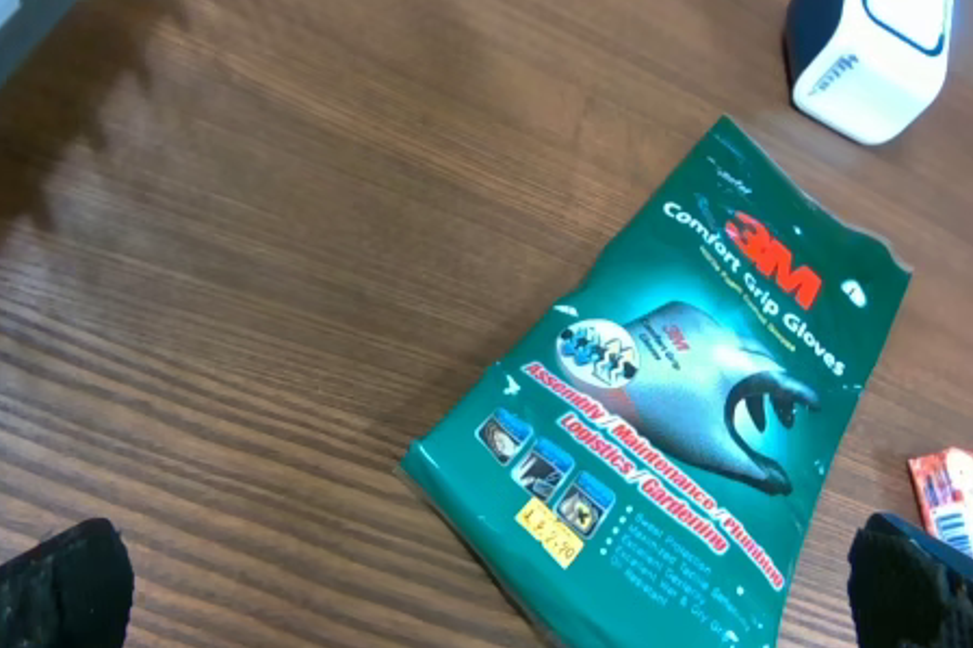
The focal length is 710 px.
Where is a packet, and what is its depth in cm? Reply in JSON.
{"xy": [618, 469], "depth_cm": 23.5}
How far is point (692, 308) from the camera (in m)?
0.30
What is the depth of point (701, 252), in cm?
32.2
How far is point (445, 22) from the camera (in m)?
0.36
